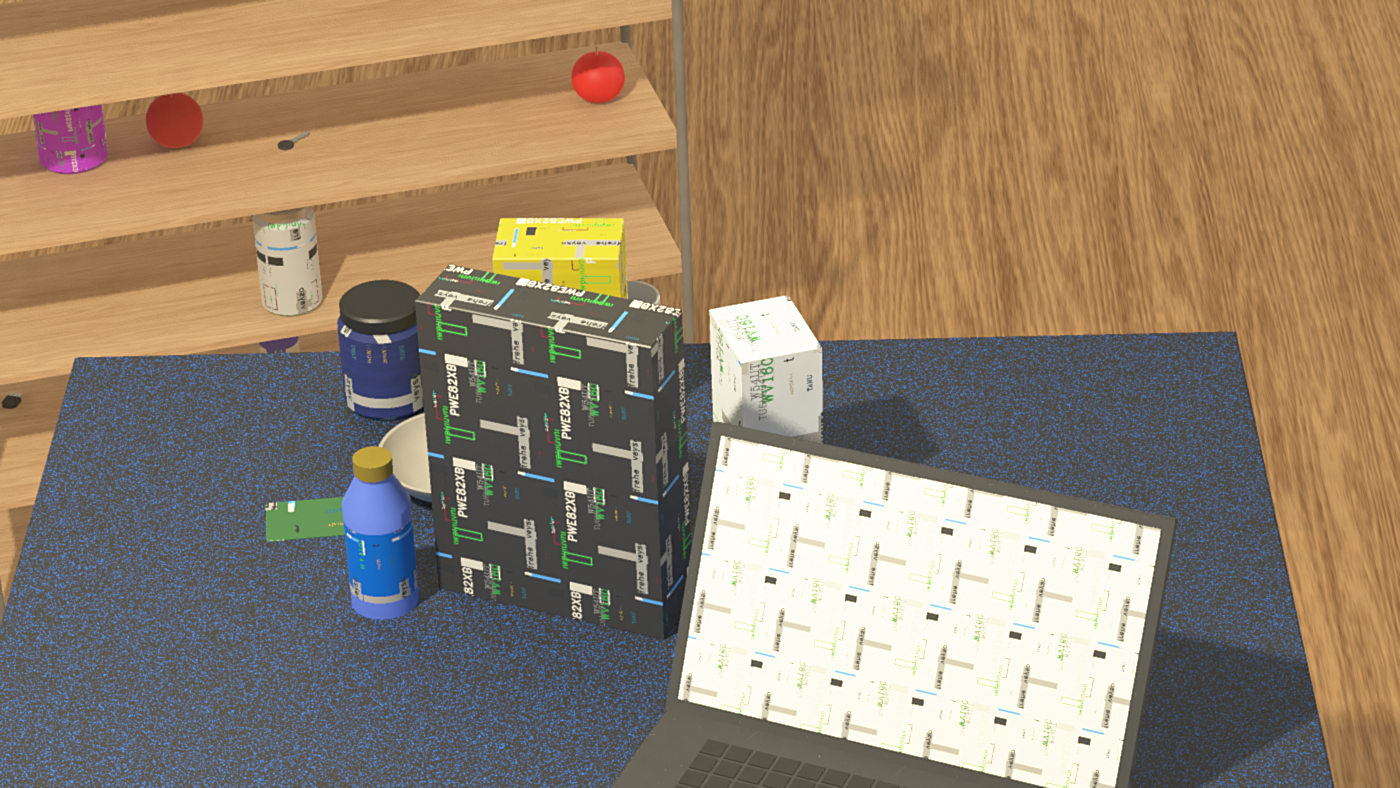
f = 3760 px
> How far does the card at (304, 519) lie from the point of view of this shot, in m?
3.02 meters
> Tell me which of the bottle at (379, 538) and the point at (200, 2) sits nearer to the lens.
The bottle at (379, 538)
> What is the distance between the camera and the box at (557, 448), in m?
2.81 meters
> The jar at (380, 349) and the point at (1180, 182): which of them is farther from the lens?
The point at (1180, 182)
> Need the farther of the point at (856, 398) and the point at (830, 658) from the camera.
The point at (856, 398)
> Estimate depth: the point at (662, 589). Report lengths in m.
2.84 meters
